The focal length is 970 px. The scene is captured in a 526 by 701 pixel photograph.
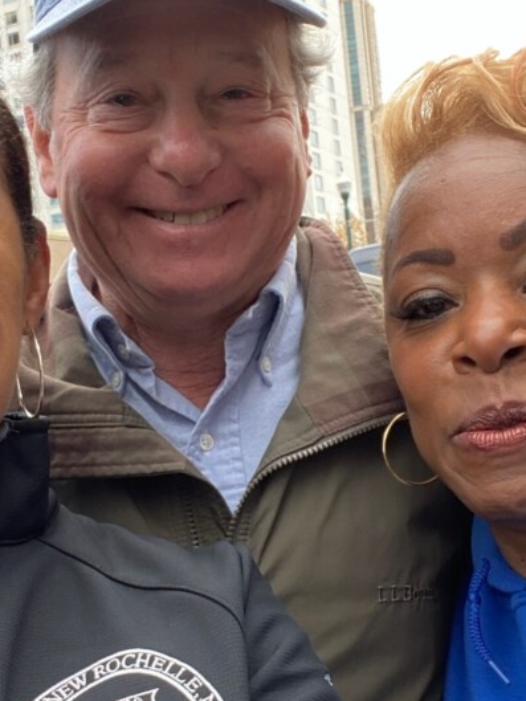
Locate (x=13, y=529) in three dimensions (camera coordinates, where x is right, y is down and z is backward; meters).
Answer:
(-0.36, 0.26, -1.38)

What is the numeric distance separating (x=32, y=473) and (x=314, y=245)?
1137 millimetres

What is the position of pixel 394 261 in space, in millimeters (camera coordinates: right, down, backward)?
(242, -164, -1823)

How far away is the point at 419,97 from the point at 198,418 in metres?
0.79

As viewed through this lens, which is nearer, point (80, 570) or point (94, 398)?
point (80, 570)

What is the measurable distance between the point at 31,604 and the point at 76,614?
0.21 ft

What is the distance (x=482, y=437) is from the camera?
5.50 feet

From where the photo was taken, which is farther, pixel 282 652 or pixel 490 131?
pixel 490 131

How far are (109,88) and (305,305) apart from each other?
0.64 m

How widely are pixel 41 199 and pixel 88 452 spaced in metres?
0.77

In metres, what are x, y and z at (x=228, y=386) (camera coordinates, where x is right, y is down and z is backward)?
(-0.07, 0.08, -2.06)

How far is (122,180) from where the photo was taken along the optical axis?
208 centimetres

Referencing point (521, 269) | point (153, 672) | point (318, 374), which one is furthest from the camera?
point (318, 374)

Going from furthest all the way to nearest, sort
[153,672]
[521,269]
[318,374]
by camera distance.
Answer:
[318,374] → [521,269] → [153,672]

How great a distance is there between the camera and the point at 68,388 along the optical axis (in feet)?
6.24

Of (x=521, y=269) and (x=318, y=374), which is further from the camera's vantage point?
(x=318, y=374)

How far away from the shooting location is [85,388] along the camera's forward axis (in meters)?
1.92

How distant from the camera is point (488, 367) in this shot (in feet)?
5.43

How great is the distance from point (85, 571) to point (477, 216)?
88 cm

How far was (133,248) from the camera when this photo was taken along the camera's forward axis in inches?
83.4

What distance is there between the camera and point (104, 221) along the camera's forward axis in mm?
2136

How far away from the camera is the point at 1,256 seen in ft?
4.55

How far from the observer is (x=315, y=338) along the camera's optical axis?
2062 millimetres
